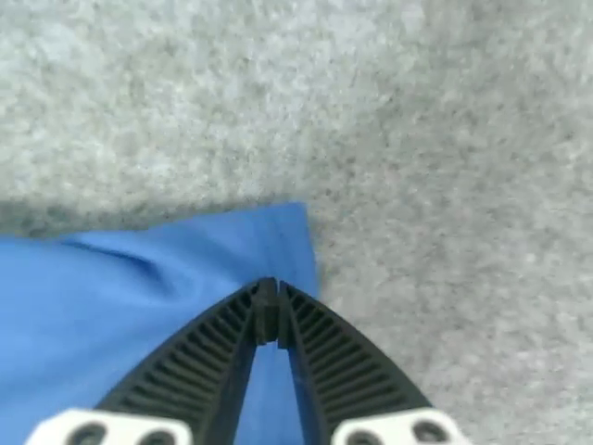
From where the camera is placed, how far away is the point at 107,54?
14.0 cm

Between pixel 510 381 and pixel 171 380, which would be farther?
pixel 510 381

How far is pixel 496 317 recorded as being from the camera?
0.548 ft

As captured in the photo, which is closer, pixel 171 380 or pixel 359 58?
pixel 171 380

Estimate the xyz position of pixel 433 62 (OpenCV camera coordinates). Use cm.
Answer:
(4.9, -5.4, 14.7)

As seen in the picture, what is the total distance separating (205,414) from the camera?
8.0 cm

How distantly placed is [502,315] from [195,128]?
0.451ft

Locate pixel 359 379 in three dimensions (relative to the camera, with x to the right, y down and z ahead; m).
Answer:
(0.014, 0.034, 0.089)

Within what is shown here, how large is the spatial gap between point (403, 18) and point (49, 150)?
129mm

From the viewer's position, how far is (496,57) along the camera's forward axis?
14.8cm

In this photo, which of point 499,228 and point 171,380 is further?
point 499,228

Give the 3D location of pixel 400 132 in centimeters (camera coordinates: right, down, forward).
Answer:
(3.9, -3.1, 15.1)

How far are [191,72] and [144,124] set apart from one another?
2.4 centimetres

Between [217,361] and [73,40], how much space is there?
11.4 cm

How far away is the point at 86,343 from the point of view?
0.469ft

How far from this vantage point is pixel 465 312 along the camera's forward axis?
0.544 feet

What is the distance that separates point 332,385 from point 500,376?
117 mm

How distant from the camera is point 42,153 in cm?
14.5

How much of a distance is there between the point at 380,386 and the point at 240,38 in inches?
4.53

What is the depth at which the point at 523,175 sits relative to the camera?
0.157 metres

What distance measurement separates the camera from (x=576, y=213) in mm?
161
